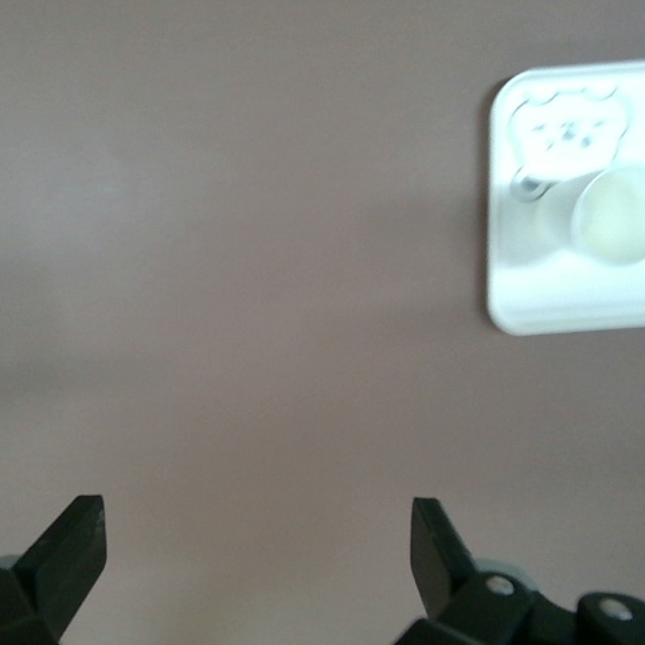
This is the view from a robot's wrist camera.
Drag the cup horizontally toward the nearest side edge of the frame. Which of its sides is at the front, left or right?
right
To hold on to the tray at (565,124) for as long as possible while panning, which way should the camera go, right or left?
right
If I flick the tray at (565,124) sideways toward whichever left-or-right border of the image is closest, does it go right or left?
right
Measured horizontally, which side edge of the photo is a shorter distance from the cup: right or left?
right
